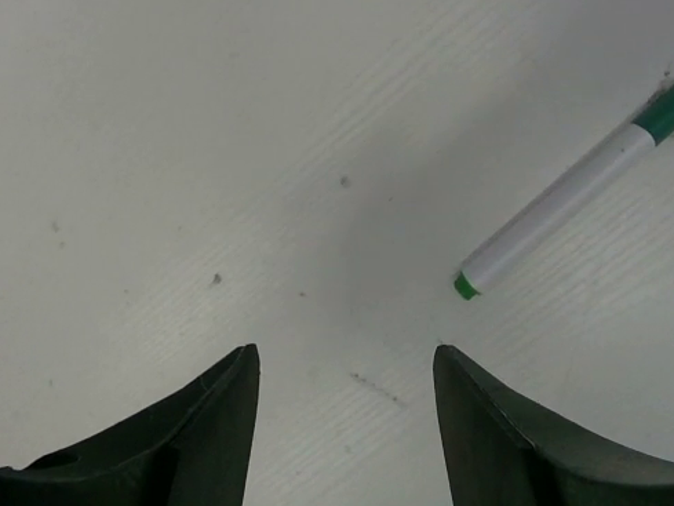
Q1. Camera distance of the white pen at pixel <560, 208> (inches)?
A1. 8.6 inches

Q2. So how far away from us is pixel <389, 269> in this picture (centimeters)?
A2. 23.6 centimeters

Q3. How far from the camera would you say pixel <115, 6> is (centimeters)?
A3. 23.1 centimeters

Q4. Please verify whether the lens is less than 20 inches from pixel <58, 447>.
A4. yes

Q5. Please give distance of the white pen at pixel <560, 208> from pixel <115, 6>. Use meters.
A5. 0.204 meters

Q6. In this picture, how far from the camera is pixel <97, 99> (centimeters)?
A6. 24.1 centimeters

